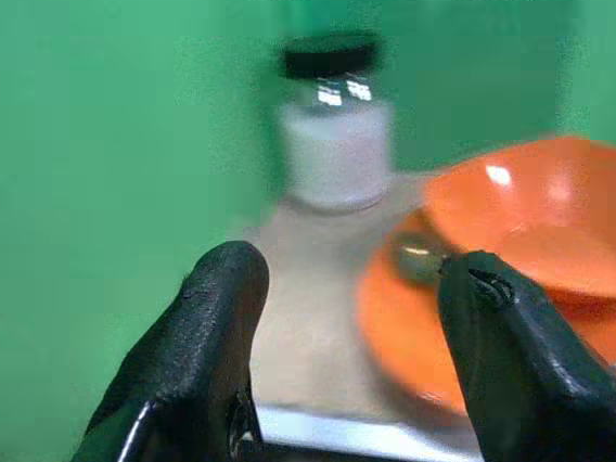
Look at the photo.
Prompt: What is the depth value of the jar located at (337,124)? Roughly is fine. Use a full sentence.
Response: The z-distance from the camera to the jar located at (337,124) is 0.41 m.

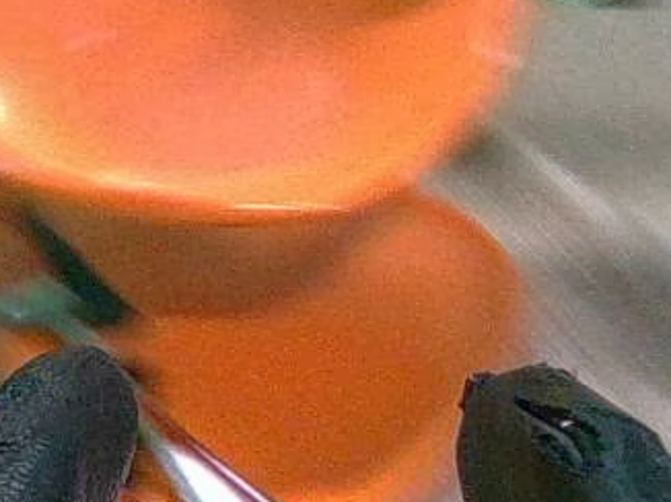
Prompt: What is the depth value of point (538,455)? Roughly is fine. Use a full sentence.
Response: The z-distance from the camera to point (538,455) is 0.08 m.

